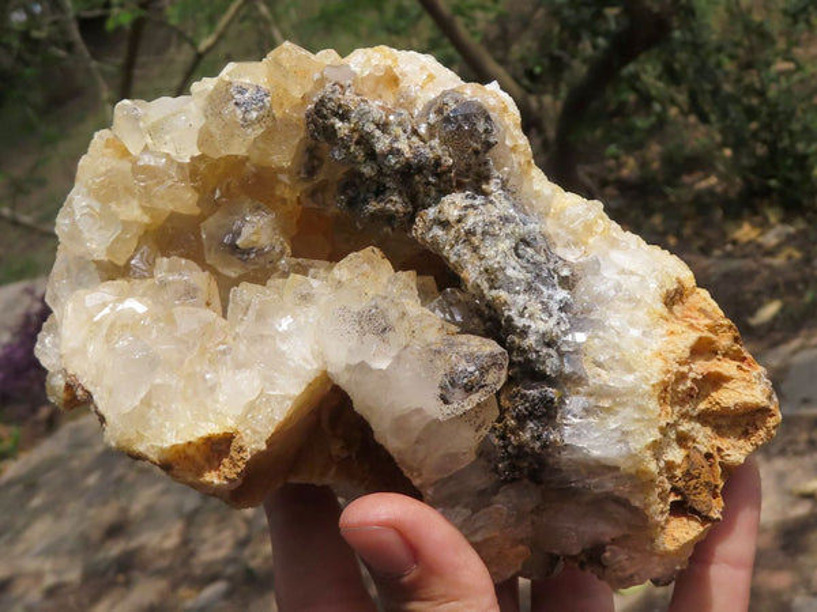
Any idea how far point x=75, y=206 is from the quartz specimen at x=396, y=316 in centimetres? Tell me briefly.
I get 6.5 centimeters.
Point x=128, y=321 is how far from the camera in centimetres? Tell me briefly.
20.3 centimeters.
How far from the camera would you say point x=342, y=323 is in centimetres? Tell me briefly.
About 19.7 centimeters from the camera.
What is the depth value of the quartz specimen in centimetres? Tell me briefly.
19.7 centimeters or so.
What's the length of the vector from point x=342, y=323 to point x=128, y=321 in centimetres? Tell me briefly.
Looks like 3.7 centimeters.
